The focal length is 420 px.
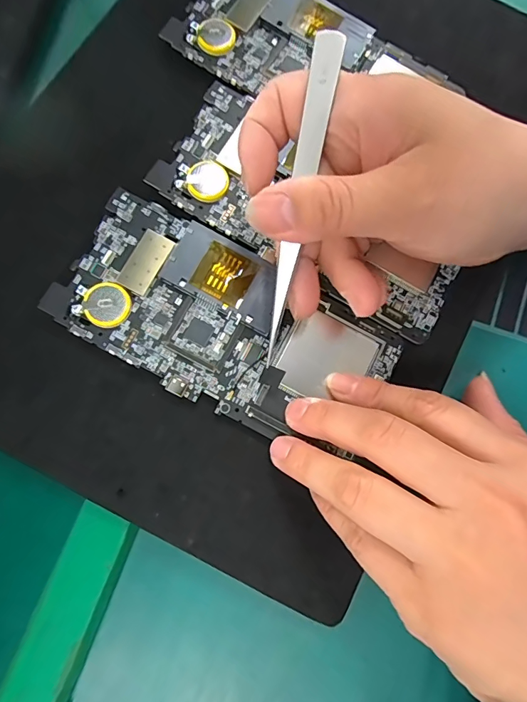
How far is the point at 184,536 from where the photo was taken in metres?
0.184

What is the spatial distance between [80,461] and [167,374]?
53 millimetres

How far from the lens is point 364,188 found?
0.480ft

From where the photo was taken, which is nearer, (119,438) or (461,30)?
(119,438)

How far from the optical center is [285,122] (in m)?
0.158

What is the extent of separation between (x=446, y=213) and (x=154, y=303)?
0.126 meters

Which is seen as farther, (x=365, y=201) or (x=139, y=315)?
(x=139, y=315)

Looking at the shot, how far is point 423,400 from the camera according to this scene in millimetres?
166

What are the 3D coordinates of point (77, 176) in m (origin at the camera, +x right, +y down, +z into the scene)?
(-0.095, -0.089, 0.216)

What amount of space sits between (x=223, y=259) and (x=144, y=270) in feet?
0.119

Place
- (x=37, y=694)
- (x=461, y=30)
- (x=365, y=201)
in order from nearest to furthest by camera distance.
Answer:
(x=365, y=201) → (x=37, y=694) → (x=461, y=30)

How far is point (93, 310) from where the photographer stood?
18.7 centimetres

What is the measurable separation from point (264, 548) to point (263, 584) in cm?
1.5

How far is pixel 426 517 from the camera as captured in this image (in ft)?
0.451

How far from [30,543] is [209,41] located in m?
0.264

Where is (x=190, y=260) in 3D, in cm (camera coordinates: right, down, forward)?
(-3.4, -4.2, 19.7)

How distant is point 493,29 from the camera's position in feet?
0.826

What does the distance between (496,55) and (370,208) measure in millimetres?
193

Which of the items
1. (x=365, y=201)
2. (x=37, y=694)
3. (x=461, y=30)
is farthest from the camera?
(x=461, y=30)

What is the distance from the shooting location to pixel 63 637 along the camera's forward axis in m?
0.182

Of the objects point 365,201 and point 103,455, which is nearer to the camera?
point 365,201

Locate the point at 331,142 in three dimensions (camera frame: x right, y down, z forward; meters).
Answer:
(0.025, -0.078, 0.158)

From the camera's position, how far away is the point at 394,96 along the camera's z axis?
0.143m
